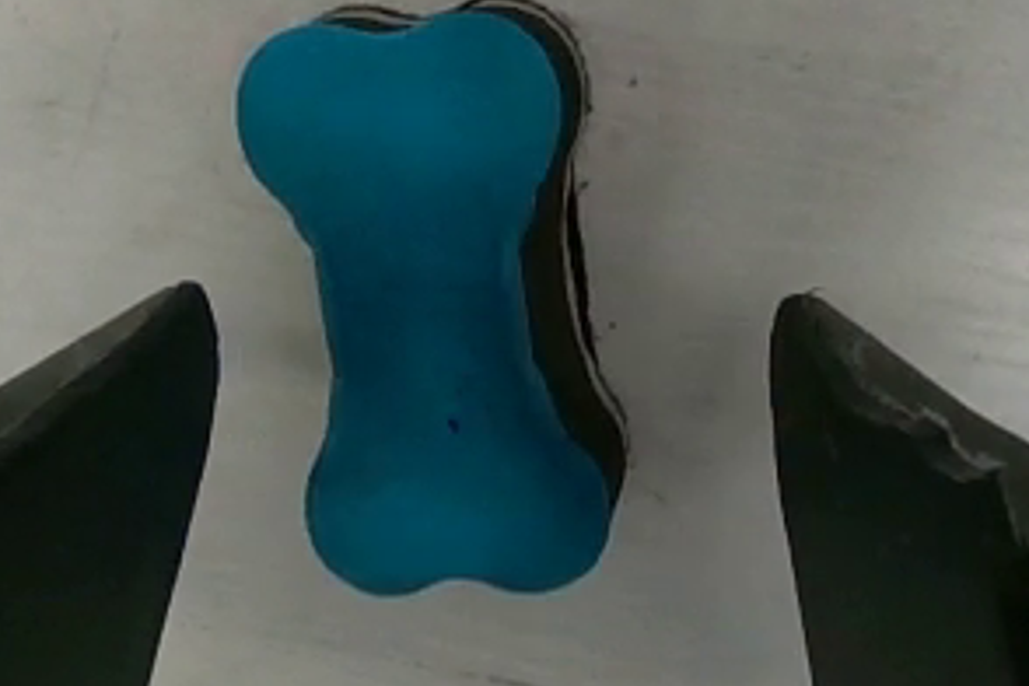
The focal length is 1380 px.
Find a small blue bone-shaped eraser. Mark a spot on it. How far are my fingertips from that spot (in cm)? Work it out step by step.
Where the fingertips would meet: pixel (488, 328), depth: about 14.9 cm
Small blue bone-shaped eraser: pixel (411, 138), depth: about 15.7 cm
Forward = object depth - fingertip depth = 15.7 - 14.9 = 0.8 cm
Right of the fingertips: about -0.9 cm
Down from the fingertips: about -2.1 cm
Straight-line distance = sqrt(forward^2 + right^2 + down^2) = sqrt(0.8^2 + (-0.9)^2 + (-2.1)^2) = 2.4 cm
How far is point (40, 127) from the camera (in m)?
0.185
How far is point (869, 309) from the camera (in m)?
0.174
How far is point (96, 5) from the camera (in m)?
0.180
